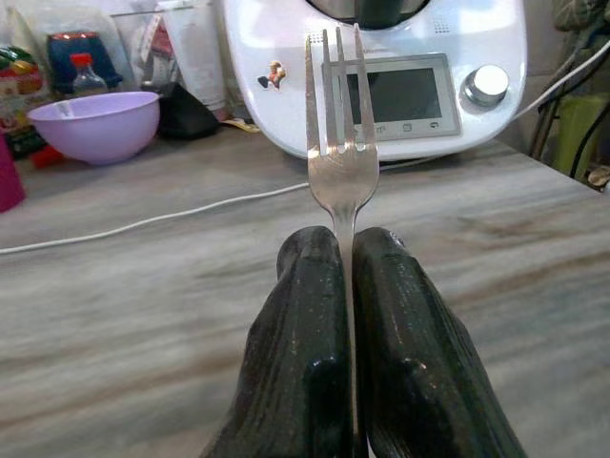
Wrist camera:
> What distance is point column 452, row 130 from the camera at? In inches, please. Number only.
13.9
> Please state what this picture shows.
The picture shows a fork held upright between two dark gripper fingers above a streaked countertop, with a white appliance behind it.
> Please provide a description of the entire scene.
Two black gripper fingers hold a metal fork over a countertop with a grey and brown streaked pattern. Behind it stands a white appliance with a screen and a round silver knob. A purple bowl, a bottle with a red cap and other items are on the left, and a white cable runs across the counter.
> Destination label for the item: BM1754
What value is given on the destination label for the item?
BM1754
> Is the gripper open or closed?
The gripper is closed around an object.
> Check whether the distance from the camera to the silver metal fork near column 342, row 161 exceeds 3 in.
Yep
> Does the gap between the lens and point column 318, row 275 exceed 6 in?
Nope
